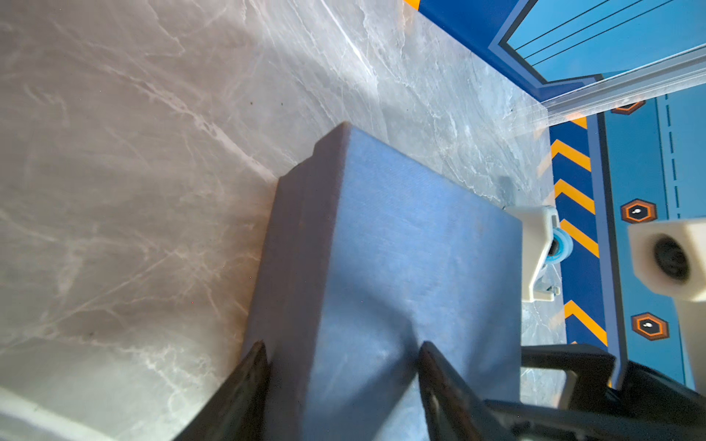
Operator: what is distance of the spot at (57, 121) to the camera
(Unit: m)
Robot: In camera coordinates, the spot at (57, 121) has a depth of 0.09 metres.
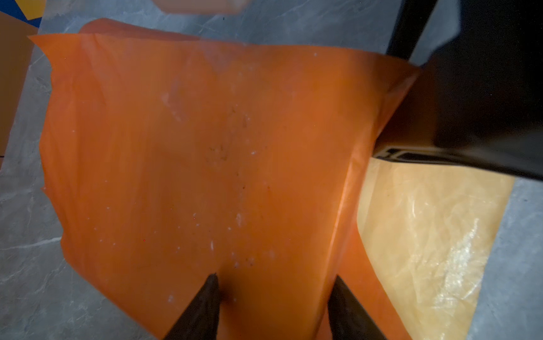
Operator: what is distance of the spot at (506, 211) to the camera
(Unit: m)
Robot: In camera coordinates, the spot at (506, 211) has a depth of 0.12 metres.
